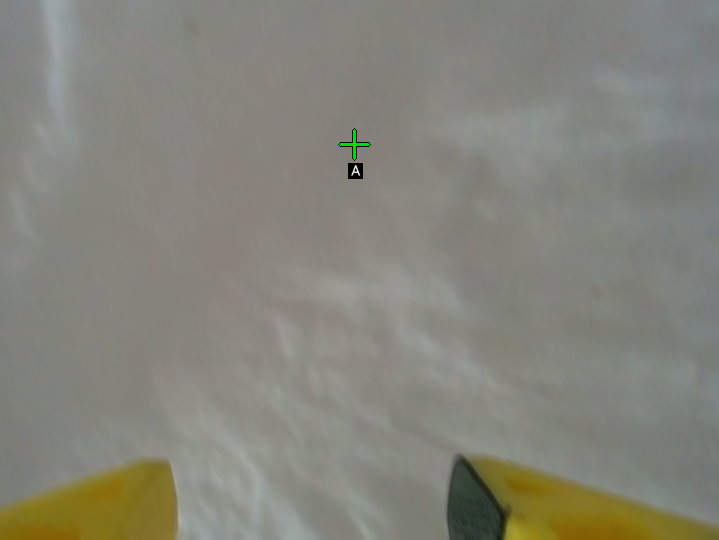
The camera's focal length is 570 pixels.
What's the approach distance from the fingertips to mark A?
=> Mark A is 4.6 inches ahead.
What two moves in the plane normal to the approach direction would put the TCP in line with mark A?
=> Needs 0.6 inches to the right and 1.1 inches up to point at mark A.
